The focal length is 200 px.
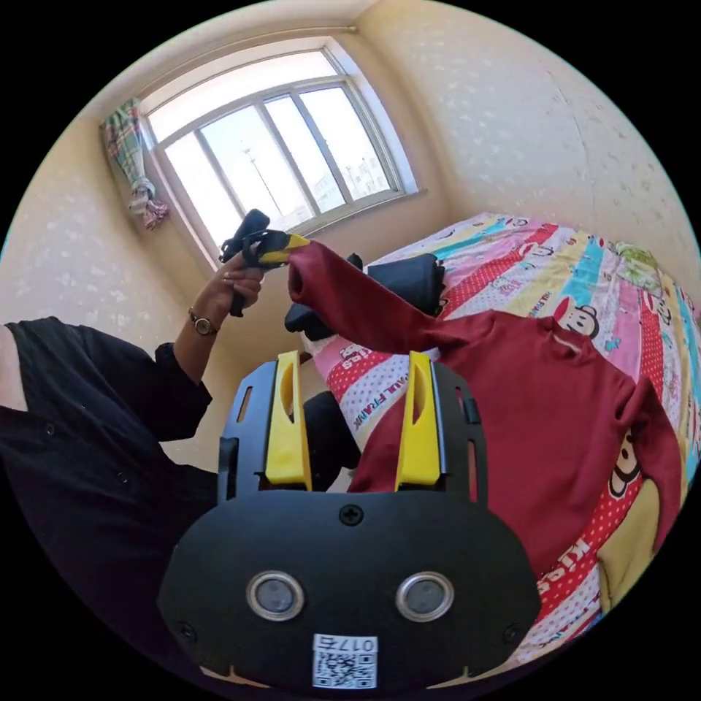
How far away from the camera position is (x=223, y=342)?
5.130 feet

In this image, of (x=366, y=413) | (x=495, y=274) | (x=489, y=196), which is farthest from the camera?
(x=489, y=196)

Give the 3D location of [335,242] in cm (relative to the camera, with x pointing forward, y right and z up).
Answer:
(147.7, -12.9, 91.8)

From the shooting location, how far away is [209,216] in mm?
1159

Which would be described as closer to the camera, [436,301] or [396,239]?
[436,301]

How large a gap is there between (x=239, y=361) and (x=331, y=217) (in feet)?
4.80

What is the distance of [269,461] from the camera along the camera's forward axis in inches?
2.48

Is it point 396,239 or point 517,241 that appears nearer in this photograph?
point 517,241

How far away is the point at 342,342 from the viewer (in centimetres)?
70.1

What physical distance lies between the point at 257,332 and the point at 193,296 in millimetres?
613

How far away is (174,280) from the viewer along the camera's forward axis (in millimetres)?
1157

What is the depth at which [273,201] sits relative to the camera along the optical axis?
1.32 meters

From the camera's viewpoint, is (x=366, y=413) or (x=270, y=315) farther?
(x=270, y=315)

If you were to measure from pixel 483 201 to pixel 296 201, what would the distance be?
1558 mm

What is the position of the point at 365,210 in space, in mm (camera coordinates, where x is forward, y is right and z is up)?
(1405, 111, 1185)

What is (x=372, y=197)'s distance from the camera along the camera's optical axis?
151.5 cm

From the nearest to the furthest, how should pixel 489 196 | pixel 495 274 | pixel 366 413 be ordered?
pixel 366 413 < pixel 495 274 < pixel 489 196

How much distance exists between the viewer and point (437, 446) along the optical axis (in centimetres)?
6.7

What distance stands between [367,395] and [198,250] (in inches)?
62.34

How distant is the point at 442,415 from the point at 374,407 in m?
0.40

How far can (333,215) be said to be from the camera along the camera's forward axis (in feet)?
4.78

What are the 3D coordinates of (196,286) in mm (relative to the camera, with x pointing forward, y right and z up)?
(1258, -1195, 546)

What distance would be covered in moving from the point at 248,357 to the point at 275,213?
49.50 inches
